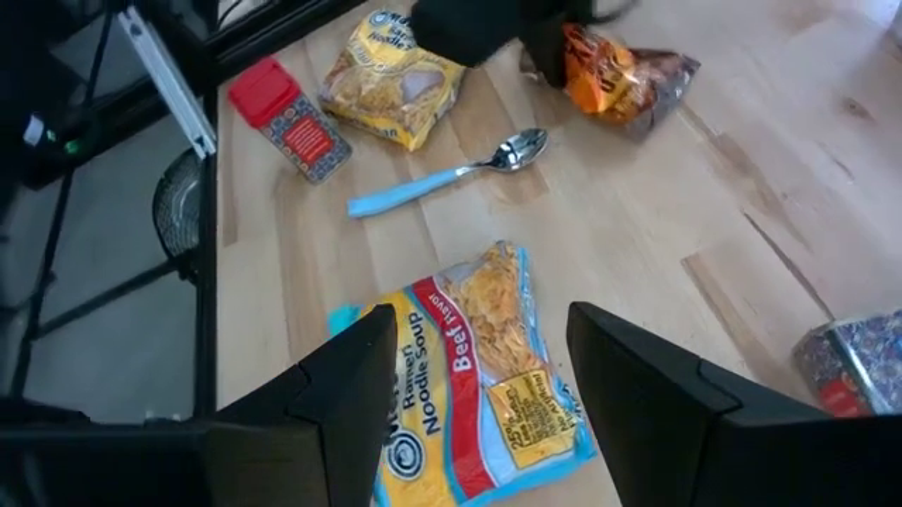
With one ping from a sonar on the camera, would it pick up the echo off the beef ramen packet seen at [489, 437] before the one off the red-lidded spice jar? yes
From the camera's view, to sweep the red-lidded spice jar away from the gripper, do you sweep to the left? yes
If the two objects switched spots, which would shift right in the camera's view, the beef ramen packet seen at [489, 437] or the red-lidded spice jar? the red-lidded spice jar
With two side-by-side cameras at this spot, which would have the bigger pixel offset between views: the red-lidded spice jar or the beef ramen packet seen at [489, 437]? the beef ramen packet
